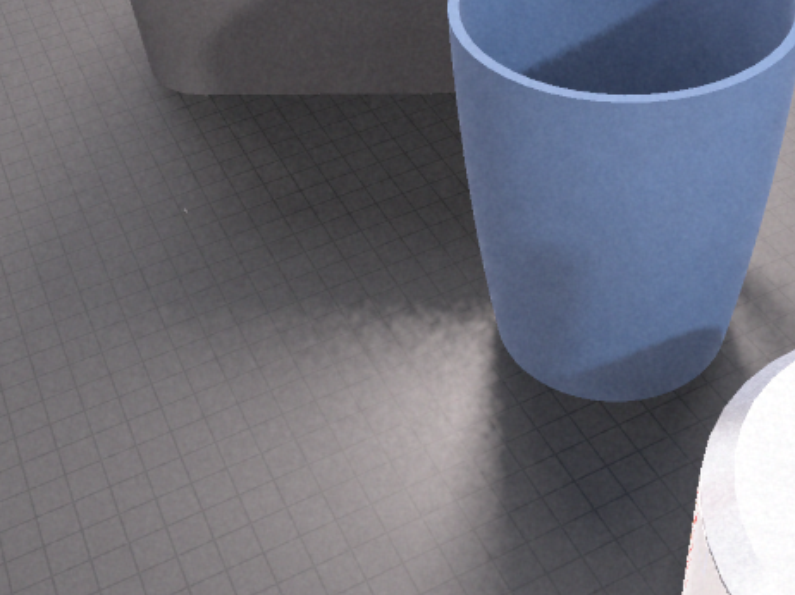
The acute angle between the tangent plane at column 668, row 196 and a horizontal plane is 88°.
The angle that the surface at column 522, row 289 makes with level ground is 85°.
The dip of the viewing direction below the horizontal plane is 45°.
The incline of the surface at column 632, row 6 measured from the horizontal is 88°.
